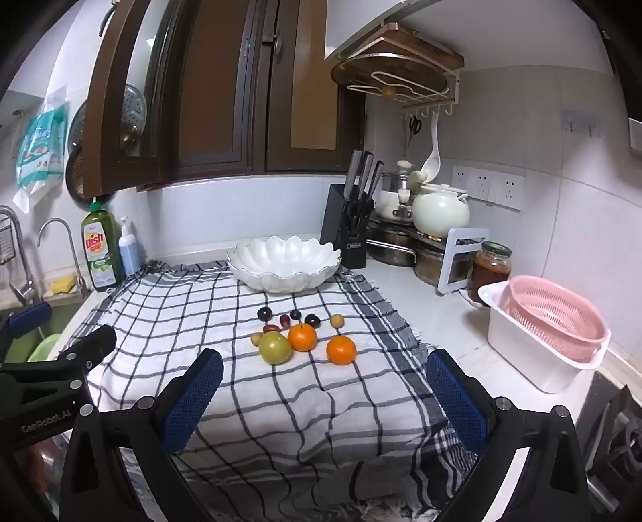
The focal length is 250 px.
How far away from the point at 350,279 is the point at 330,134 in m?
0.54

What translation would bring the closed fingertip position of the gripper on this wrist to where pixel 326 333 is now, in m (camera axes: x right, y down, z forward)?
(0.001, 0.063, 0.297)

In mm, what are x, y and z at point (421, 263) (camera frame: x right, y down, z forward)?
(261, -36, 637)

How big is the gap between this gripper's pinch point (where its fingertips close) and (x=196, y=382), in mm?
70

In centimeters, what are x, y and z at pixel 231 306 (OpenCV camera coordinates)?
(-19.5, 6.2, 49.3)

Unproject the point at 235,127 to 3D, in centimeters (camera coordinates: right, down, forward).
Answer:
(-30.8, -51.0, 70.2)

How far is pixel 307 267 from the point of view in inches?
26.59

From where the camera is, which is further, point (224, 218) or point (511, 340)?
point (224, 218)

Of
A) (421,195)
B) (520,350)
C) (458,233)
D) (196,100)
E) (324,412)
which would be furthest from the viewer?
(196,100)

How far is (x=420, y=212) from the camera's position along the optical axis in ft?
1.86

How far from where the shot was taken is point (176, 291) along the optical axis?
1.744ft

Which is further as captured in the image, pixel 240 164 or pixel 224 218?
pixel 240 164

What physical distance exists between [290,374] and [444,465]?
0.24 m

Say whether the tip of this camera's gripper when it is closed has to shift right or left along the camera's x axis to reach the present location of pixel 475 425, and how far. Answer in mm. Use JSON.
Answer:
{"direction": "right", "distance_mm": 50}

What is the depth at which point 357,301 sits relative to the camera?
52.9cm

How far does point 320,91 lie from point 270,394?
0.90 metres

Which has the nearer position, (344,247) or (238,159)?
(344,247)

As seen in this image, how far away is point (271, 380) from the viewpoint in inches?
12.52

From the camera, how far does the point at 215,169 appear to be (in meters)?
0.73

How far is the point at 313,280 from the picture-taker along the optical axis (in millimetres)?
520

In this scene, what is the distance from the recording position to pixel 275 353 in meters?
0.33

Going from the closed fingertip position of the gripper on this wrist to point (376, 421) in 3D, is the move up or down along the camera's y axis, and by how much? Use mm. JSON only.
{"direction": "down", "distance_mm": 135}

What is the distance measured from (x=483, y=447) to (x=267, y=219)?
76.0cm

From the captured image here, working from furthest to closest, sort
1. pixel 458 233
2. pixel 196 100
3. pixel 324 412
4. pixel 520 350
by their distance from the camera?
pixel 196 100 > pixel 458 233 > pixel 520 350 > pixel 324 412

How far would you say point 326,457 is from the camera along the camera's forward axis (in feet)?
0.75

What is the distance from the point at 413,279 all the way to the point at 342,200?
11.33 inches

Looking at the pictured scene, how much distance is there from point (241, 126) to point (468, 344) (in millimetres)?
904
